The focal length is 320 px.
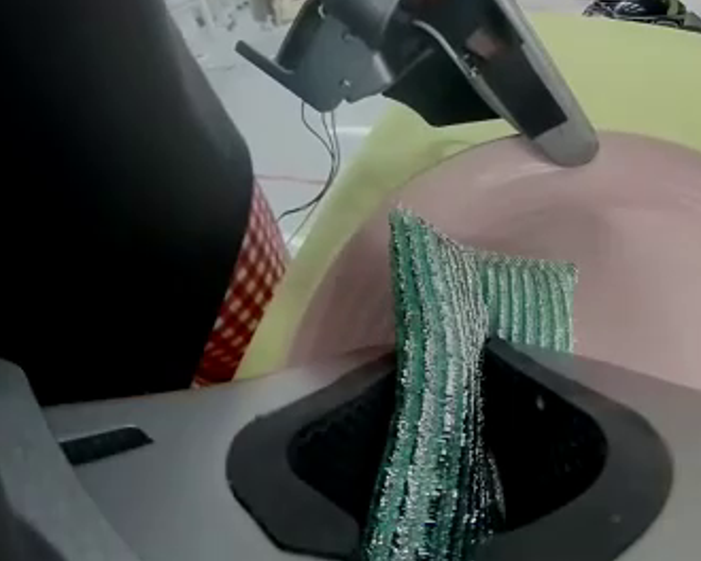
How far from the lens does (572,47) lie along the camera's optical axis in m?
0.23

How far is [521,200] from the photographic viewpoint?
5.28 inches

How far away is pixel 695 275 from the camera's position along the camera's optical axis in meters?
0.10

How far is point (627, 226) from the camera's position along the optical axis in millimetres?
117

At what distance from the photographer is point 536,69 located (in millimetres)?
88

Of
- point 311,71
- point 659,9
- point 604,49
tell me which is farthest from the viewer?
point 659,9

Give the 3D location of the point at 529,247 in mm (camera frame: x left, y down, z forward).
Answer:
(-81, -12, 131)

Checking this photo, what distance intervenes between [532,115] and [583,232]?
0.206 ft

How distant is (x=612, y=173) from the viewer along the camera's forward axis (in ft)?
0.38

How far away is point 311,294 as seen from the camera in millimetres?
160

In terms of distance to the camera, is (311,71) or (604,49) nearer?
(311,71)

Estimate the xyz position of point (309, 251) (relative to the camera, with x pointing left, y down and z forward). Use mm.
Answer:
(22, -14, 172)

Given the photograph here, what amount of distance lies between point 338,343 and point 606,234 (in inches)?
5.18

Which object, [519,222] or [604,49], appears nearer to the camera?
[519,222]

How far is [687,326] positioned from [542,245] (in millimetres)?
77

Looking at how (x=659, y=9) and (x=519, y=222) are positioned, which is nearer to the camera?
(x=519, y=222)

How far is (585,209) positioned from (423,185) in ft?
0.27

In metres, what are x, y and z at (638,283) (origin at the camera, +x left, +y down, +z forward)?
(-0.125, 0.010, 0.109)

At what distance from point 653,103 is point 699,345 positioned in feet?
0.74

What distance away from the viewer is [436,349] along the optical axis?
0.298 feet

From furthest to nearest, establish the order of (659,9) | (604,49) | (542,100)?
(659,9) > (604,49) > (542,100)

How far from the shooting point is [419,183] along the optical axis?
13.7 centimetres

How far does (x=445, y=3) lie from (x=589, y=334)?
0.478 feet
